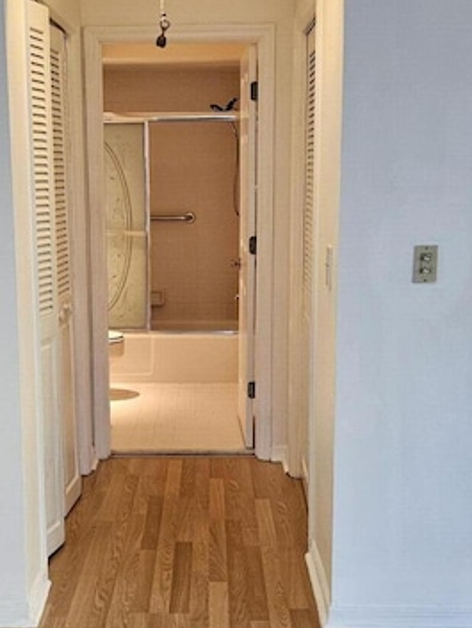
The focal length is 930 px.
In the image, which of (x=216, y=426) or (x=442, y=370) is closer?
(x=442, y=370)

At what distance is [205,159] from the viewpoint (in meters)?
7.63

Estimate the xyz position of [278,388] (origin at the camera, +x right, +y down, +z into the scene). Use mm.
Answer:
(218, 392, 4836)

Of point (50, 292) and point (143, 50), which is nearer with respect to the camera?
point (50, 292)

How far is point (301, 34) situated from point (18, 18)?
1670 millimetres

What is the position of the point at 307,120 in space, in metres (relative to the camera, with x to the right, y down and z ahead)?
(0.31, -0.85, 4.17)

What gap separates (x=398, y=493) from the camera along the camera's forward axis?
2.93 m

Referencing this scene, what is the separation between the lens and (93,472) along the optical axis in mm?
4604

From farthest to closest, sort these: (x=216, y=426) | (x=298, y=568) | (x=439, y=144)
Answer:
(x=216, y=426) > (x=298, y=568) > (x=439, y=144)

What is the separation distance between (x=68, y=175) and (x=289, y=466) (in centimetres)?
177

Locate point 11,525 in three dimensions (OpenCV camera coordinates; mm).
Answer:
(-721, 682, 2927)

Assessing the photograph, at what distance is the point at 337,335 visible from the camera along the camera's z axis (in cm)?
287

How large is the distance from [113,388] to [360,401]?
3.68m

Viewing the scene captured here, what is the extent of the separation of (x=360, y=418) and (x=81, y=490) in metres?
1.87

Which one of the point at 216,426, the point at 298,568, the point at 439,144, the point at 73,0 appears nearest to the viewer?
the point at 439,144

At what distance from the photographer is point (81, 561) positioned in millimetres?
3509

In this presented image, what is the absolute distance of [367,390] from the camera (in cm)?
289

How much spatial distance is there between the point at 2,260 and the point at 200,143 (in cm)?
495

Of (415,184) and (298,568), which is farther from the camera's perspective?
(298,568)

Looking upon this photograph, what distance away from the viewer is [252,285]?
4897 mm

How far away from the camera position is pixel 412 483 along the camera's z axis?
2.93 metres

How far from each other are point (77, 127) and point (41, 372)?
1.52 meters

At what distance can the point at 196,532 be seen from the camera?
3805 millimetres
